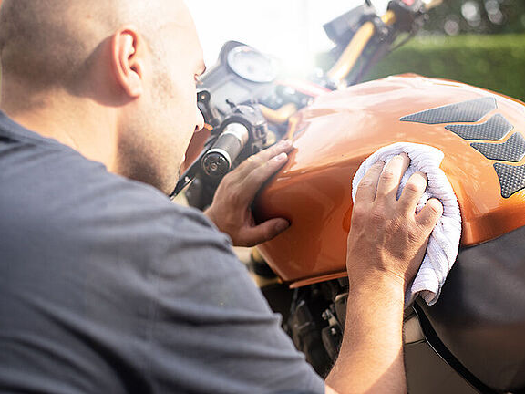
Quick one: depth of the speedometer dial? Give it in cm.
166 cm.
What's the camera depth reading for the white polishing cloth? Give it in cm.
118 cm.
What's the 3D distance the orange fuel tank at x=427, y=116 to the speedometer dial at x=252, y=65? Give it in cm.
45 cm.
Depth of the orange fuel tank from the viewer? Give it in cm.
131 cm.
